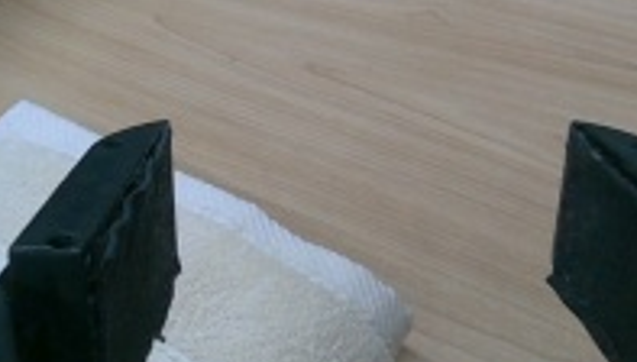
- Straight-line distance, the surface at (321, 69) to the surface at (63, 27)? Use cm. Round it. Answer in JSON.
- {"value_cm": 14}
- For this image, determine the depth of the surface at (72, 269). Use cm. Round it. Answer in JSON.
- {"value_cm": 7}
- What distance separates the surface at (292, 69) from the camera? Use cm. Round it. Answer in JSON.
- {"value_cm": 32}
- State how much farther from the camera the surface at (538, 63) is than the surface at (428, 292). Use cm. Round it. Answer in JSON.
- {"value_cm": 7}
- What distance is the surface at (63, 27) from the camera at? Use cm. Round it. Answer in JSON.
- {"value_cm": 36}
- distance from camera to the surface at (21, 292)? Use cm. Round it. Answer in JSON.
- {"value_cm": 7}
